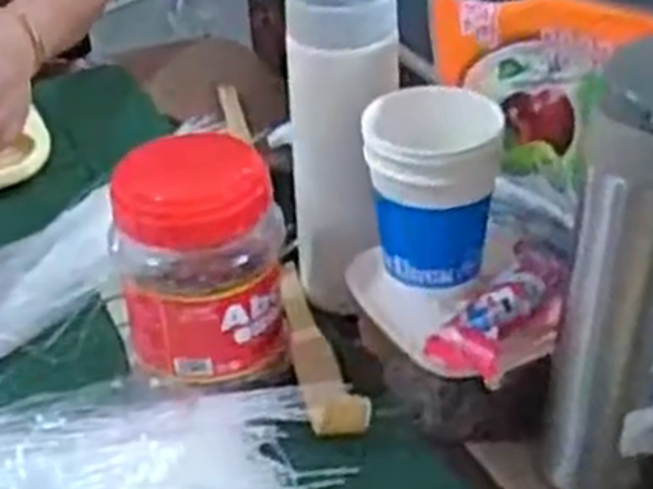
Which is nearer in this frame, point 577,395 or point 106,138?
point 577,395

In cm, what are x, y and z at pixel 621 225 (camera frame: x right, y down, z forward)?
(13.2, -0.9, 53.3)

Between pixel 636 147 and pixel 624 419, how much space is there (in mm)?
142

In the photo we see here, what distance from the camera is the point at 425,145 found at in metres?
0.606

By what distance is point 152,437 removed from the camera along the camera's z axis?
588 mm

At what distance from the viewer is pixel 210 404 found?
61.8 cm

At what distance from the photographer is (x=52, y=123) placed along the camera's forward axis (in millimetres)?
994

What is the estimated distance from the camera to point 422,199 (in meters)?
0.613

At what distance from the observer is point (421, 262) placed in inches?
24.89

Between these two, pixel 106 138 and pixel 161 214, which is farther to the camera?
pixel 106 138

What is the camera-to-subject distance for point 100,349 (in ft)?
2.337

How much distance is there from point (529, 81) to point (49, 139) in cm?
47.7

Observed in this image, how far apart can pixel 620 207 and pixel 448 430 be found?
182 millimetres

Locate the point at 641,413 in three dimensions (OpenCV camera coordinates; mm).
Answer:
(150, 81, 573)

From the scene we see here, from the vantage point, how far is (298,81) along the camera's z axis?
687mm

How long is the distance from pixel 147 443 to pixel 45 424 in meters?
0.054

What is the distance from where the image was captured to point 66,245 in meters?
0.791

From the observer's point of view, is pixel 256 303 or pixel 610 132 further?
pixel 256 303

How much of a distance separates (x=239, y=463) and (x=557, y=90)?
0.251 metres

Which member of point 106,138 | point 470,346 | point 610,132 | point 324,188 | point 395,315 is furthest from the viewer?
point 106,138

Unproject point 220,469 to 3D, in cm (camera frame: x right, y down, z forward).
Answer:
(-5.3, 11.3, 58.6)

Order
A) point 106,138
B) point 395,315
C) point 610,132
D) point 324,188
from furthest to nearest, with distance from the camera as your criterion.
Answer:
point 106,138 → point 324,188 → point 395,315 → point 610,132

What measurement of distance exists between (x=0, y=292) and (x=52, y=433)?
0.192m
